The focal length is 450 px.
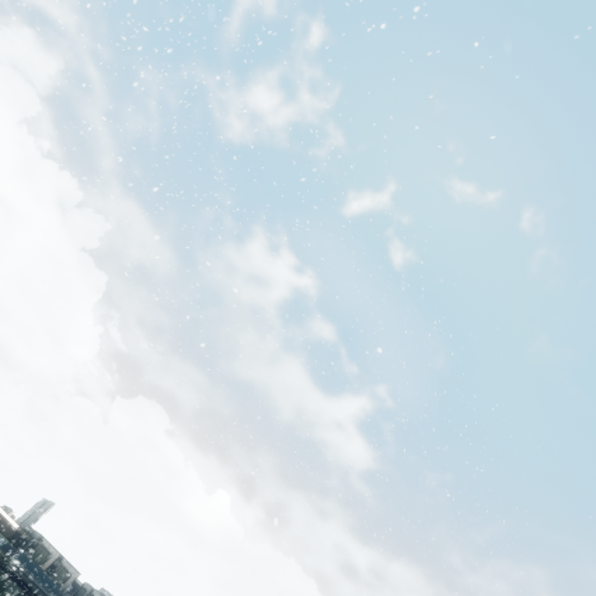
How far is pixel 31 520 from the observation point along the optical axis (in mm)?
29323

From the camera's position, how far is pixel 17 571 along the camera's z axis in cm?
2297

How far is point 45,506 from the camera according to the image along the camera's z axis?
30353 mm

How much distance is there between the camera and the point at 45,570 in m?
25.6

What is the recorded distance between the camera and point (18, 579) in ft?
77.0

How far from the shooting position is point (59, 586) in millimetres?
24546

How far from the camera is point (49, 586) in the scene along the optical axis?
24.0 m

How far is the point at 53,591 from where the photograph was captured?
24083mm

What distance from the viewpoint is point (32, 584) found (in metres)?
23.3
